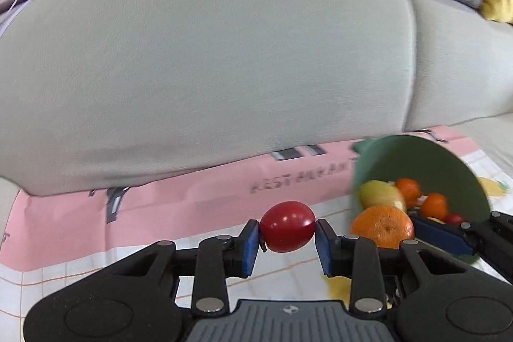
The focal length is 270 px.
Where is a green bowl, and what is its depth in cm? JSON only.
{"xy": [402, 156], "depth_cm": 35.7}
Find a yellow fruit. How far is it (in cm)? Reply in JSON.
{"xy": [374, 194], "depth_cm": 29.7}
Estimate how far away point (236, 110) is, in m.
0.370
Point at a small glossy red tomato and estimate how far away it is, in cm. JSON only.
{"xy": [287, 226], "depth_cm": 13.9}
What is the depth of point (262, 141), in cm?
40.8
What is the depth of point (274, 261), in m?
0.286
